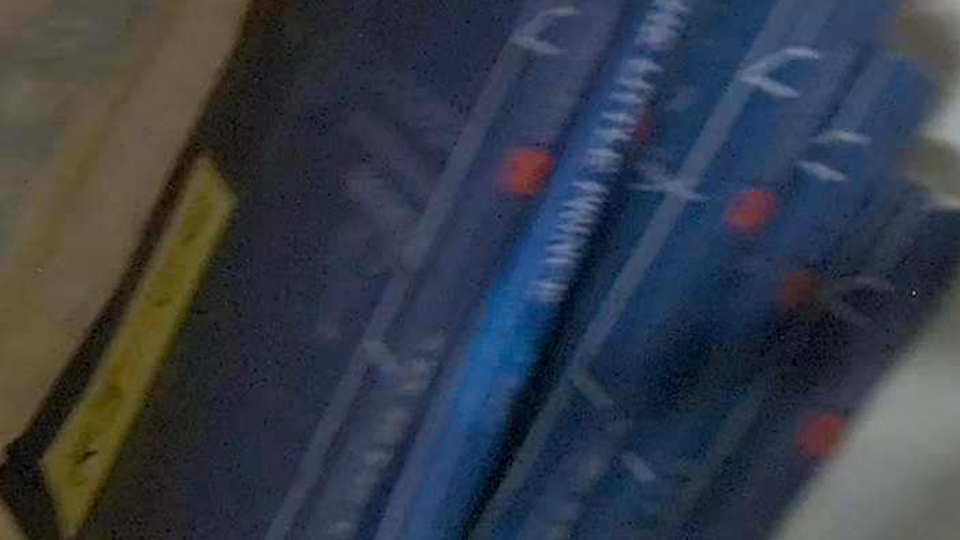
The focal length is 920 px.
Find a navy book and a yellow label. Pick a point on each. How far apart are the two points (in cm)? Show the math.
Navy book: pixel (200, 469), depth ~ 17.5 cm
Yellow label: pixel (81, 453), depth ~ 21.8 cm
Difference across the image ~ 3.9 cm
Depth difference = 21.8 - 17.5 = 4.3 cm
Distance = sqrt(difference across the image**2 + depth difference**2) = sqrt(3.9**2 + 4.3**2) = 5.8 cm
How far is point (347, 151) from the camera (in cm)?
16.7
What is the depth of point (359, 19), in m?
0.175
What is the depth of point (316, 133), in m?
0.180
